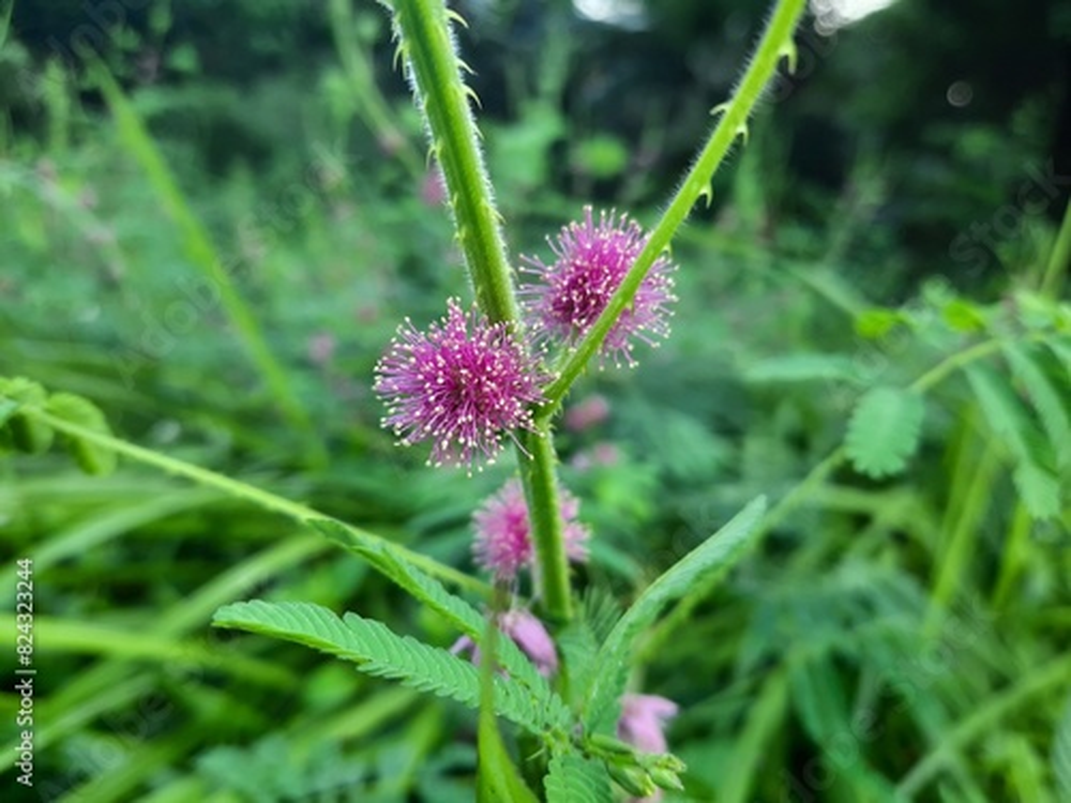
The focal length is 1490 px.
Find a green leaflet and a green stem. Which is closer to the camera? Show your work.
Green leaflet: pixel (384, 656), depth ≈ 11.9 cm
Green stem: pixel (247, 493), depth ≈ 14.5 cm
Comparison: 11.9 < 14.5
Closer to the camera: green leaflet
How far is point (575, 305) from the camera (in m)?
0.136
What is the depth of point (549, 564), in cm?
14.6
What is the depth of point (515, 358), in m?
0.131
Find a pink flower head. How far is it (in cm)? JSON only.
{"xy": [457, 386], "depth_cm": 13.4}
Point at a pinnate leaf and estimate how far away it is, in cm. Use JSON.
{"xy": [885, 431], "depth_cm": 17.3}
